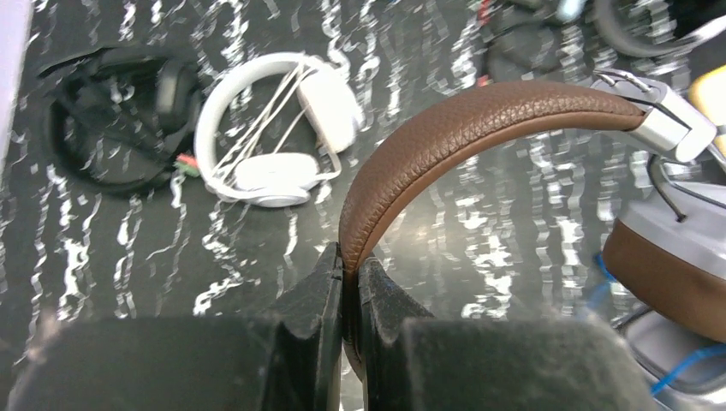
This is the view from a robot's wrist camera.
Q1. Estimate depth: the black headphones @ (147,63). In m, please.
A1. 0.402

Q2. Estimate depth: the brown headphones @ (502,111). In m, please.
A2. 0.105

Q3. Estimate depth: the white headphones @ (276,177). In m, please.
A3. 0.383

